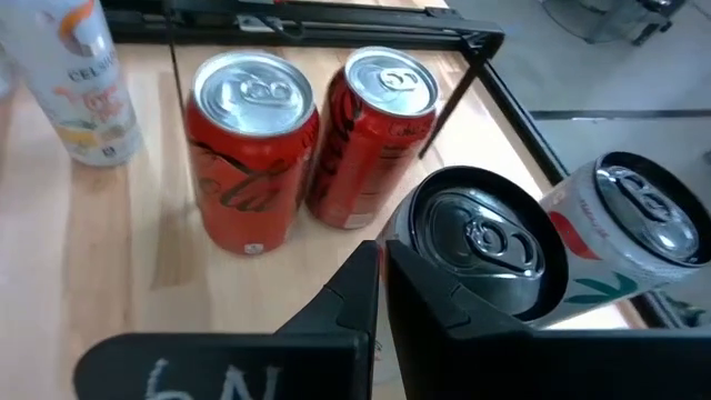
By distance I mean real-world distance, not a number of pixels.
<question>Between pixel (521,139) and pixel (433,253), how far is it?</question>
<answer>16.1 in.</answer>
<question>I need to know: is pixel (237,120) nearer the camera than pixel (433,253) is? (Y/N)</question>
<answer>N.</answer>
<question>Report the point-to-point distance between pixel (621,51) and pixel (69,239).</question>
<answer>142.5 in.</answer>
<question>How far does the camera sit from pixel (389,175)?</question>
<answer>8.6 in.</answer>
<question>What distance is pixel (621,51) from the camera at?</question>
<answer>110.0 in.</answer>
